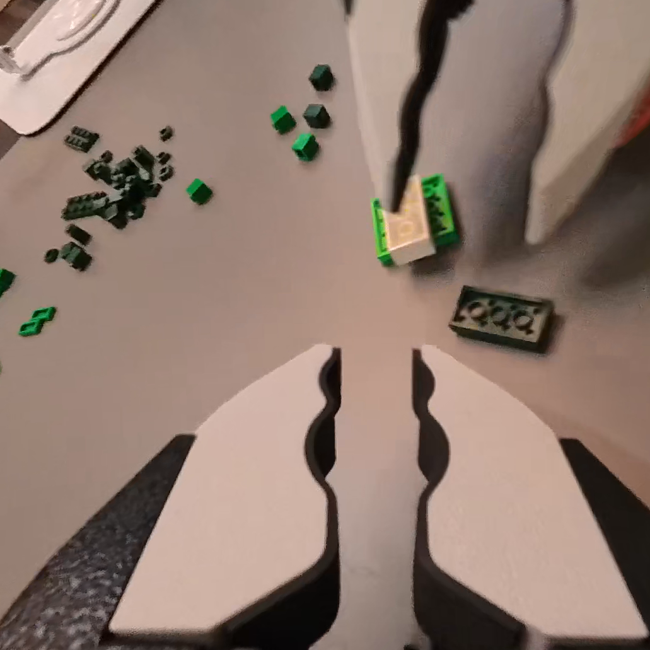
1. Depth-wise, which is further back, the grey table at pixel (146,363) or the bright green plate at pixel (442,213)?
Between the grey table at pixel (146,363) and the bright green plate at pixel (442,213), the object deeper in the scene is the grey table.
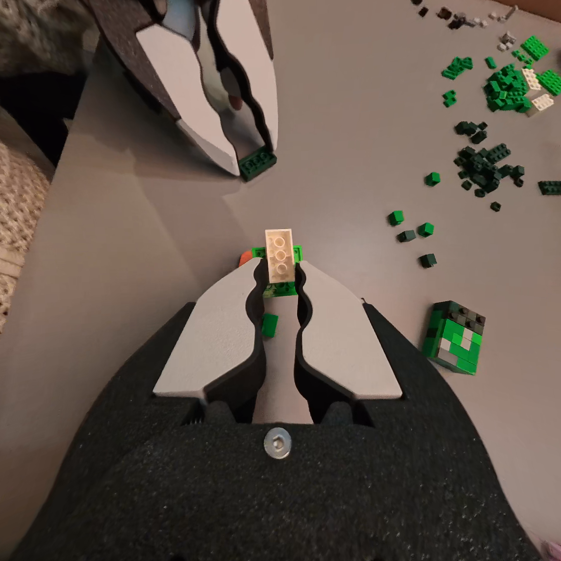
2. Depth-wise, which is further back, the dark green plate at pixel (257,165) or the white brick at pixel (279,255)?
Between the dark green plate at pixel (257,165) and the white brick at pixel (279,255), the object deeper in the scene is the dark green plate.
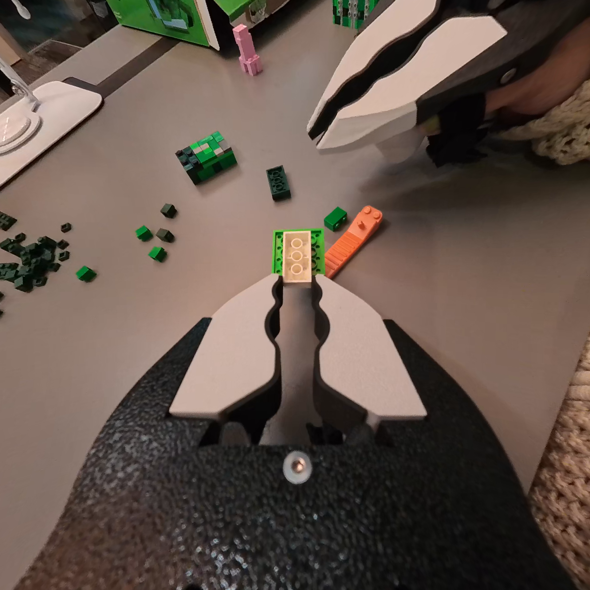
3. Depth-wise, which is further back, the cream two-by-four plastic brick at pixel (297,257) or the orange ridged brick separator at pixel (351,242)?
Between the cream two-by-four plastic brick at pixel (297,257) and the orange ridged brick separator at pixel (351,242), the object deeper in the scene is the orange ridged brick separator.
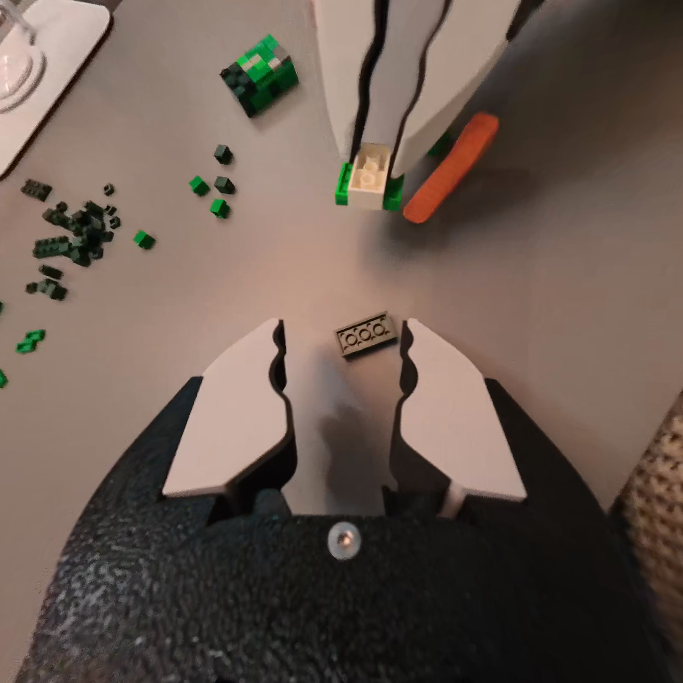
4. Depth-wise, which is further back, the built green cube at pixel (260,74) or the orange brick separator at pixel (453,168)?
Between the built green cube at pixel (260,74) and the orange brick separator at pixel (453,168), the object deeper in the scene is the built green cube.
